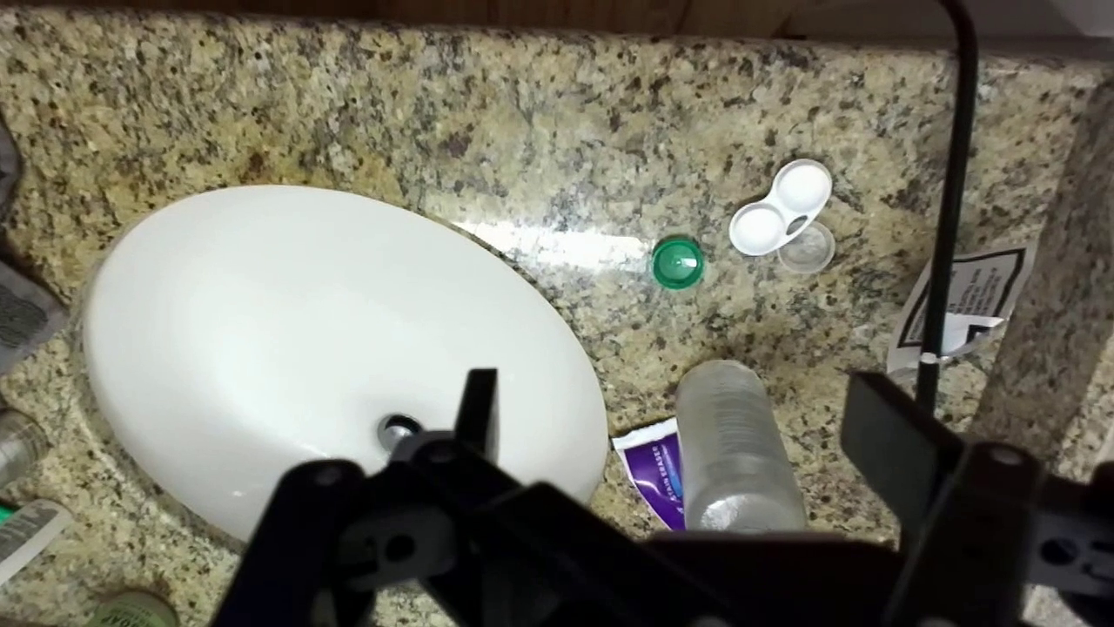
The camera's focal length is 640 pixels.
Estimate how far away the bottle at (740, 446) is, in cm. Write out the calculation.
Real span ≈ 5.3 cm
Endpoints: (680, 452), (783, 443)
Apparent span = √((783 − 680)² + (452 − 443)²) = 103 px
Depth = focal length × real span ÷ apparent span = 640 × 5.3 ÷ 103 = 32.9 cm
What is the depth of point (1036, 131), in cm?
33.6
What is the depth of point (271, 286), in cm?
44.5
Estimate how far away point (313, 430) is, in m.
0.496
